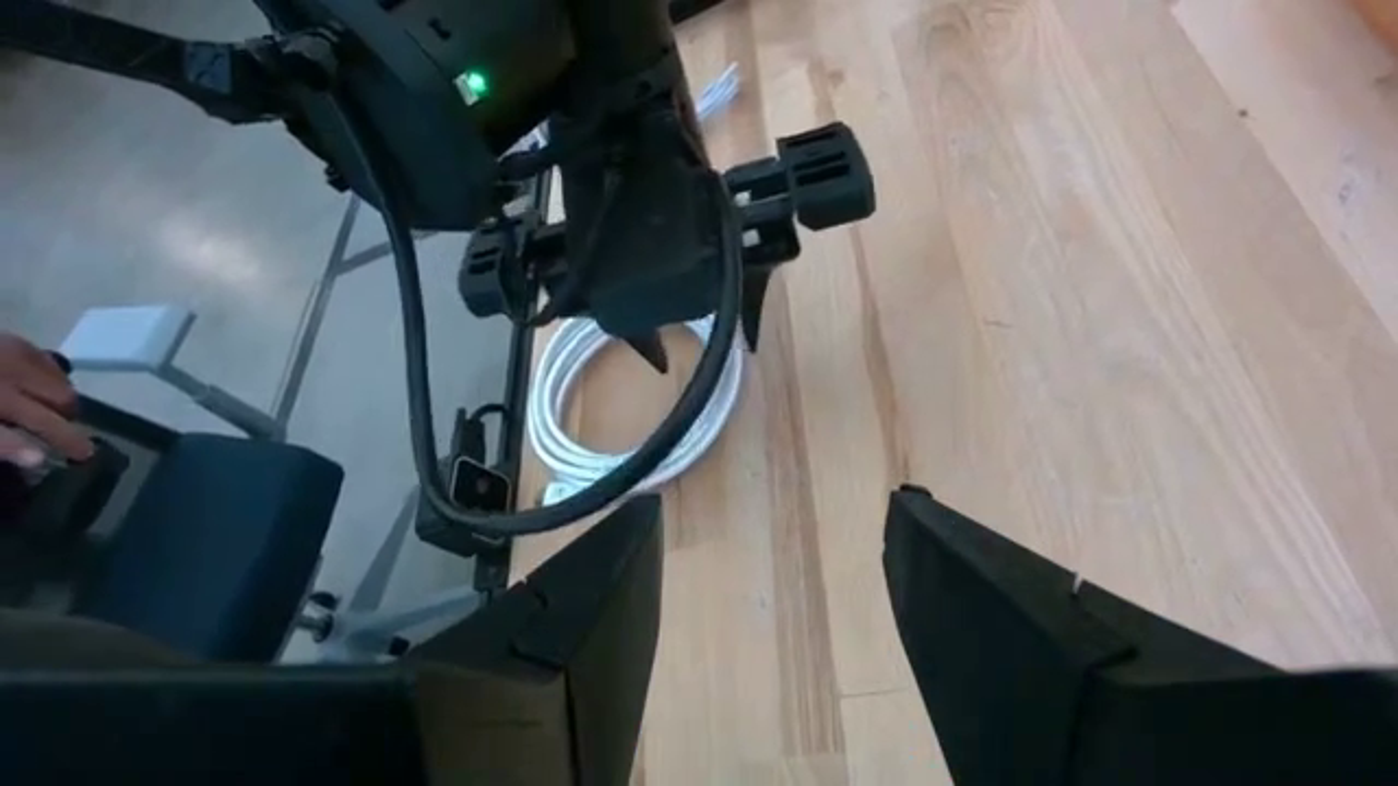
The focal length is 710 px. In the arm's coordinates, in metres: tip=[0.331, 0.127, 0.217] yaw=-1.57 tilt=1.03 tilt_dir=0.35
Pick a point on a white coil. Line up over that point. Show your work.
White coil: at (634, 415)
Going straight down, the gripper lands at: (1005, 719)
Error right in the picture ≈ -0.170 m
Error up in the picture ≈ 0.176 m
Picture right, in the arm's axes = (cos(yaw), sin(yaw)) = (cos(-1.57), sin(-1.57)) = (0.001, -1.000)
Picture up, in the arm's axes = (-sin(yaw), cos(yaw)) = (1.000, 0.001)
Move = error right × picture right + error up × picture up = -0.170 × (0.001, -1.000) + 0.176 × (1.000, 0.001) = (0.176, 0.170) m
New position = tip + move = (0.331, 0.127) + (0.176, 0.170) = (0.507, 0.297) m
Length of the move = √(0.176² + 0.170²) = 0.245 m
Already lined up (within 0.02 m)? 0.245 ≥ 0.02, so no
